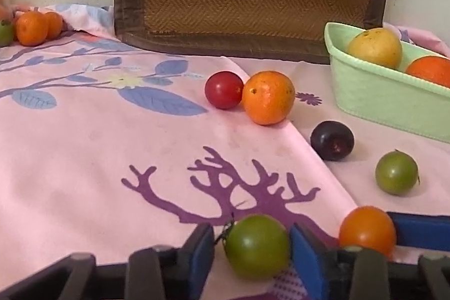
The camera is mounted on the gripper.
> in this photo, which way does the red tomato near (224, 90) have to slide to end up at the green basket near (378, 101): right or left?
right
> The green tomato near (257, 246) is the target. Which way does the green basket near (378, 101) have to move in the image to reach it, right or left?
left
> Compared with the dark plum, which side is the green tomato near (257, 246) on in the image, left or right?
left
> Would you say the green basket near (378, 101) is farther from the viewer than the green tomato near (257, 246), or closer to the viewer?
farther
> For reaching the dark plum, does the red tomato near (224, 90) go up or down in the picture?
down
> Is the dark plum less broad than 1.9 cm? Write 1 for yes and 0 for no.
0
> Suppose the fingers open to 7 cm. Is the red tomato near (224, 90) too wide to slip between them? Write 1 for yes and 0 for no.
0
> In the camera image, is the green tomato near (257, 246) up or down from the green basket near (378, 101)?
down
